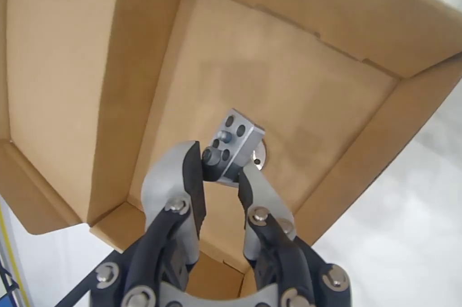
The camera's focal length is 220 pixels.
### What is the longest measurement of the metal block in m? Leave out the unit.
0.041

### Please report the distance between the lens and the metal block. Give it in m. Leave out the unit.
0.123

